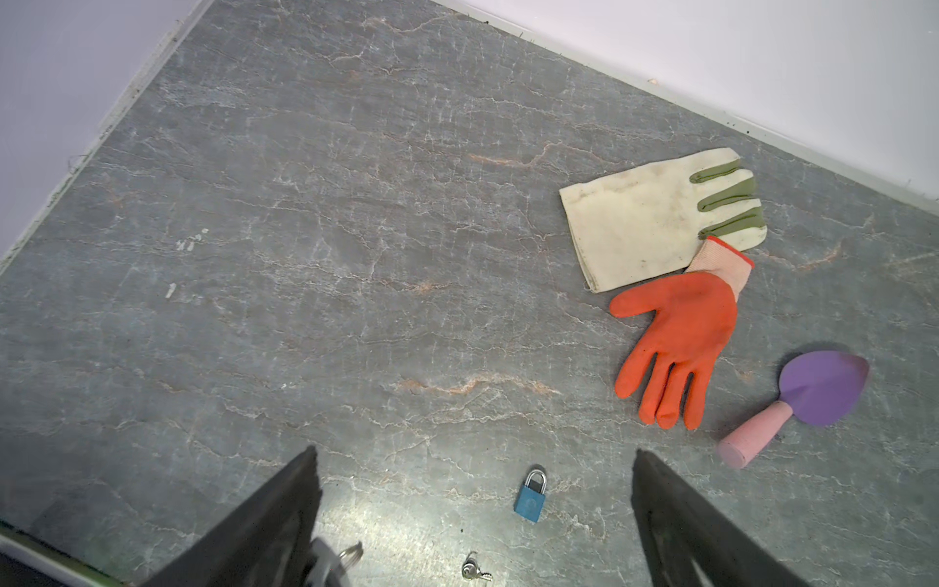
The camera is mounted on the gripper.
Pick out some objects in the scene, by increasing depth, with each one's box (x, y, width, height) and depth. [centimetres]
1. blue padlock: [514, 468, 33, 54]; 32.5 cm
2. orange rubber glove: [610, 236, 144, 193]; 36.8 cm
3. purple garden trowel: [717, 351, 152, 118]; 37.1 cm
4. white and green glove: [560, 148, 207, 145]; 40.3 cm

